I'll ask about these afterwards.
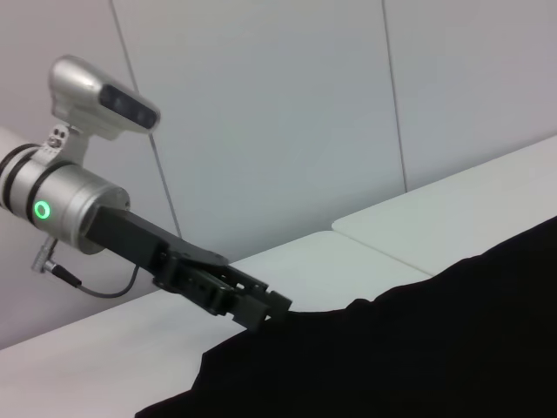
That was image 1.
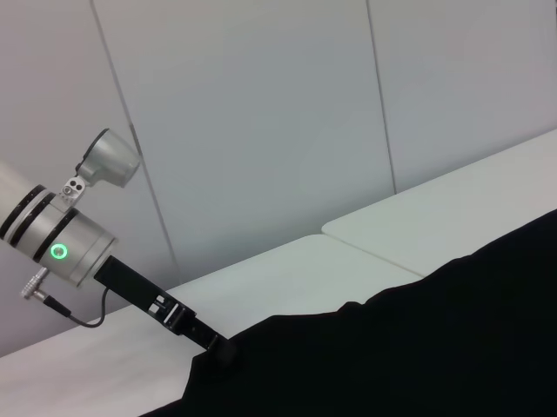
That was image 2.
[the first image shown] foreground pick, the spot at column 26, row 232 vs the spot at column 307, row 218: The spot at column 26, row 232.
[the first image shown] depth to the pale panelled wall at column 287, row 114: 806 mm.
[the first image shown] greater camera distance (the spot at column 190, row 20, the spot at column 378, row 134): The spot at column 378, row 134.
